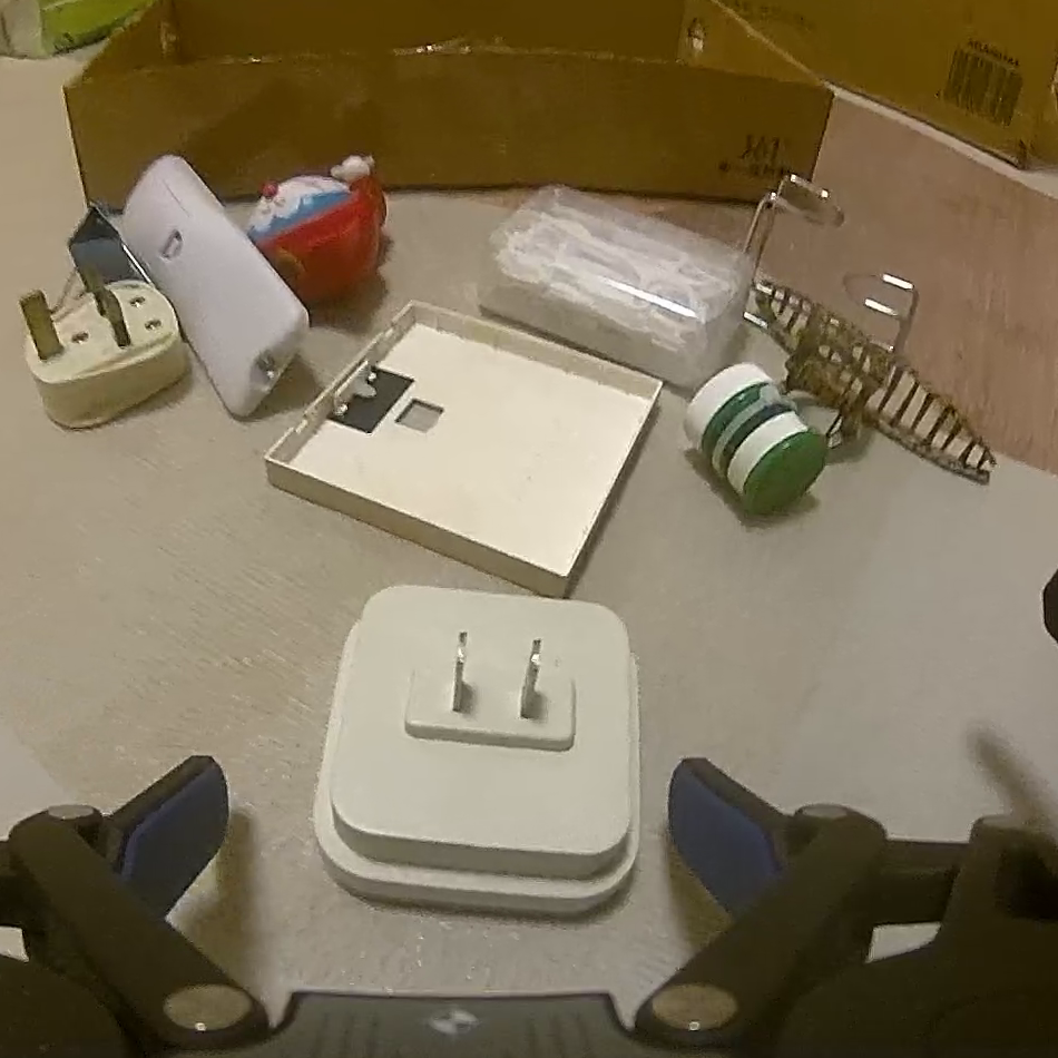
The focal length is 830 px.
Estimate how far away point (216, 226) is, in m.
0.26
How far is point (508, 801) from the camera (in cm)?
14.4
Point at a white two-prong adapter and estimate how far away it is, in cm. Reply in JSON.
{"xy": [480, 746], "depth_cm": 15.0}
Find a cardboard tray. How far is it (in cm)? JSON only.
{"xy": [441, 114], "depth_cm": 30.6}
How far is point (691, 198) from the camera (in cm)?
34.8
